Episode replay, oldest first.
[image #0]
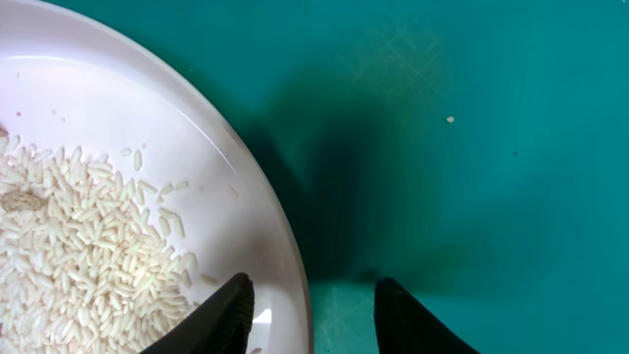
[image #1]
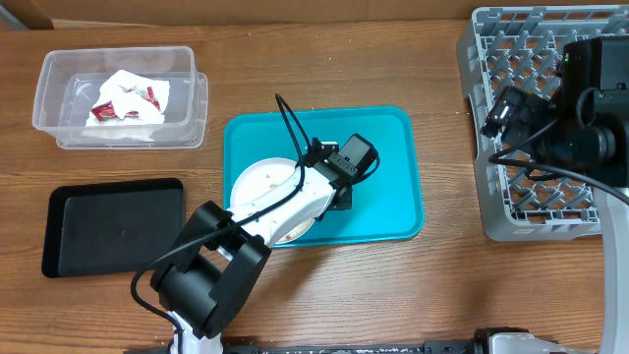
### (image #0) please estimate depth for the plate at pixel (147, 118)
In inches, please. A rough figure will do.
about 4 inches

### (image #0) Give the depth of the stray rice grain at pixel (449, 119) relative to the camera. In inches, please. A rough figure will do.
about 4 inches

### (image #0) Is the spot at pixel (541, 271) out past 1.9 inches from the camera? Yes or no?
yes

